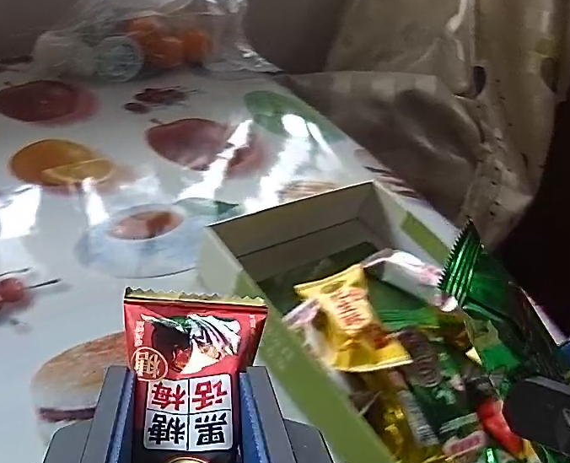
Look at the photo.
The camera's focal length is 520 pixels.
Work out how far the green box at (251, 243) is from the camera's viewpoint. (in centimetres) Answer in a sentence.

The camera is separated from the green box at (251, 243) by 32.4 cm.

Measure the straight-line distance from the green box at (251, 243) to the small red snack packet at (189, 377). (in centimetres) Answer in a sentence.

The vector from the green box at (251, 243) to the small red snack packet at (189, 377) has a length of 21.0 cm.

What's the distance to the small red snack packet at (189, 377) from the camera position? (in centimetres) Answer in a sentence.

In this image, the depth of the small red snack packet at (189, 377) is roughly 11.6 cm.

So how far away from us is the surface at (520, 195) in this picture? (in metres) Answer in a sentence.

From the viewpoint of this photo, the surface at (520, 195) is 0.697 m away.

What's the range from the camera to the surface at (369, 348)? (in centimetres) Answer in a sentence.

The surface at (369, 348) has a depth from the camera of 24.3 cm.

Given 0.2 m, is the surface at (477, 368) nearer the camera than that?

no

